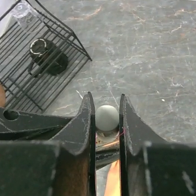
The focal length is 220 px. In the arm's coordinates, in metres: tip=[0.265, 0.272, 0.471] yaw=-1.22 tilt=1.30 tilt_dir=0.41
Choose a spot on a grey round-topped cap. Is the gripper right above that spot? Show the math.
Grey round-topped cap: at (106, 117)
Spot straight below the gripper: (148, 152)
Offset right in the image ≈ 0.000 m
Offset up in the image ≈ -0.014 m (as if seen from straight overhead; perspective puts the point's pixel above the landing spot)
Image right, in the arm's axes = (cos(yaw), sin(yaw)) = (cos(-1.22), sin(-1.22)) = (0.344, -0.939)
Image up, in the arm's axes = (-sin(yaw), cos(yaw)) = (0.939, 0.344)
Move = offset right · image right + offset up · image up = 0.000 · (0.344, -0.939) + (-0.014) · (0.939, 0.344) = (-0.013, -0.005) m
New position = tip + move = (0.265, 0.272) + (-0.013, -0.005) = (0.252, 0.267) m
Distance to move = √((-0.013)² + (-0.005)²) = 0.014 m
Lined up (within 0.02 m)? 0.014 < 0.02, so yes
